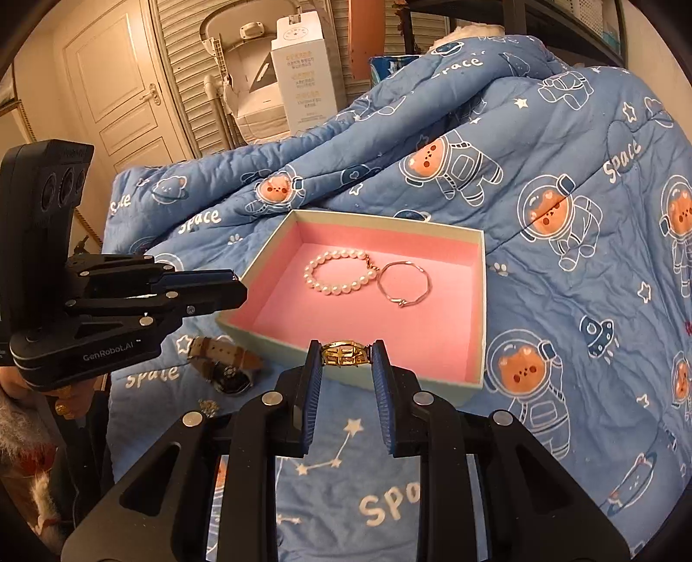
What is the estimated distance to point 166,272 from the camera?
5.69 inches

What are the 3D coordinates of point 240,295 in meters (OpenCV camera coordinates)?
(-0.065, 0.010, 0.156)

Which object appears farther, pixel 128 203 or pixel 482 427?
pixel 128 203

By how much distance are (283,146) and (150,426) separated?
0.38 metres

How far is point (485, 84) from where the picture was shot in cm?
23.6

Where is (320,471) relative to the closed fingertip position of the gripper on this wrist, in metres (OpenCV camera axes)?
(-0.019, 0.099, 0.022)

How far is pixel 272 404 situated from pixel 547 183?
11.35 inches

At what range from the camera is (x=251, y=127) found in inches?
39.37

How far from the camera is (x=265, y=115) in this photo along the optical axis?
3.177 ft

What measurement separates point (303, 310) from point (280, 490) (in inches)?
6.42

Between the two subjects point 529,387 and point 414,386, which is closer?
point 414,386

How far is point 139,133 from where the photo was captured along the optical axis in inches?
53.50

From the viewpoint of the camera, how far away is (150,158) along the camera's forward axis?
1.53 metres

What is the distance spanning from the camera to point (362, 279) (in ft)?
0.84

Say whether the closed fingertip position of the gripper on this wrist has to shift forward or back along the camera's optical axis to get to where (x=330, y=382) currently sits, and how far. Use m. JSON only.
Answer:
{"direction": "forward", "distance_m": 0.069}

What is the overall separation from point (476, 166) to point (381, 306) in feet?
0.56

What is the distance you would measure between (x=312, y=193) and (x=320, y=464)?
0.30 metres

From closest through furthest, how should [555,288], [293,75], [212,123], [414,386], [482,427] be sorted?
[482,427], [414,386], [555,288], [293,75], [212,123]

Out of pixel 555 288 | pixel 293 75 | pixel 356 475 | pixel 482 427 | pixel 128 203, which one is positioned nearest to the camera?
pixel 482 427

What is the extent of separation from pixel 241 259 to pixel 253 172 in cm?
12.8

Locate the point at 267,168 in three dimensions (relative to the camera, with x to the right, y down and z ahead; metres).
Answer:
(-0.108, -0.154, 0.340)

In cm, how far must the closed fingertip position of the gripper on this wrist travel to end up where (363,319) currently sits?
10.7

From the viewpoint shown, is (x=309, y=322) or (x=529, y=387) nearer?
(x=529, y=387)

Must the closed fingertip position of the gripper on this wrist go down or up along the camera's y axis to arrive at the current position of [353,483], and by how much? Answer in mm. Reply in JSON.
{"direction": "down", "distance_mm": 104}

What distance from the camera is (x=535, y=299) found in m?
0.22

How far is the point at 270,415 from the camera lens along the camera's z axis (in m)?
0.07

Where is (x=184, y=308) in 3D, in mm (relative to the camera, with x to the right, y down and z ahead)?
(-87, 16, 124)
